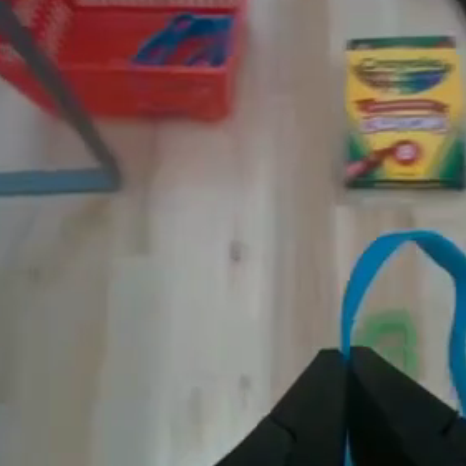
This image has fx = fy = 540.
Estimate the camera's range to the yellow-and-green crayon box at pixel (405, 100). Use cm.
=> 32.6 cm
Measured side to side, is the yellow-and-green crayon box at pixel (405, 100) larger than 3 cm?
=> yes
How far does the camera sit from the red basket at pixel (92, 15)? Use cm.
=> 38.0 cm
